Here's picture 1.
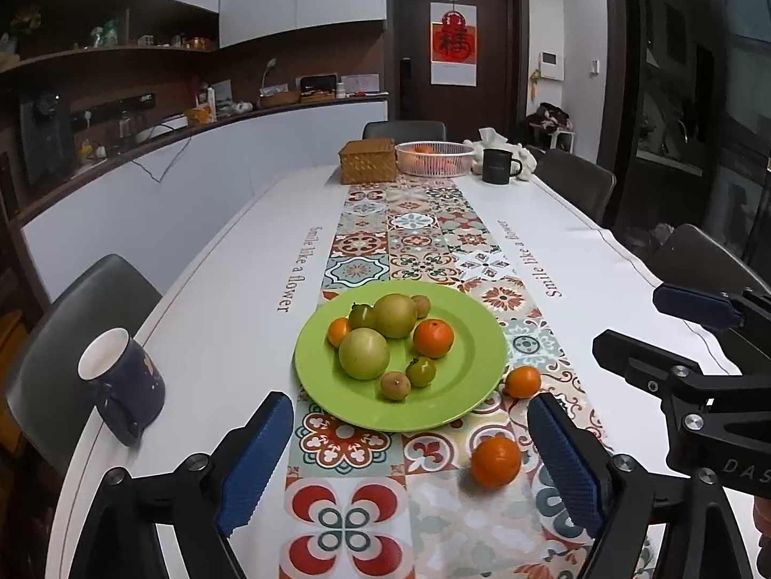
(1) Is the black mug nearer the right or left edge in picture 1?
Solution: Left
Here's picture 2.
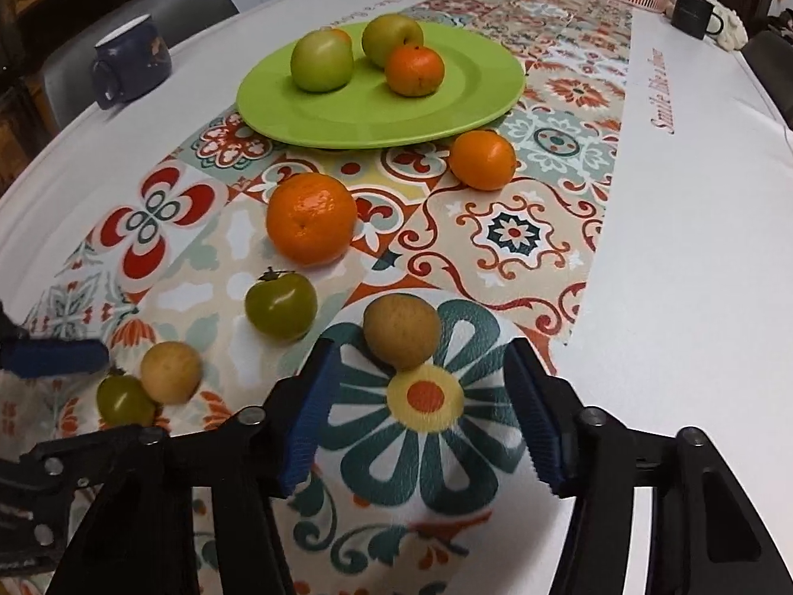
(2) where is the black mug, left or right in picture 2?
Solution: Left
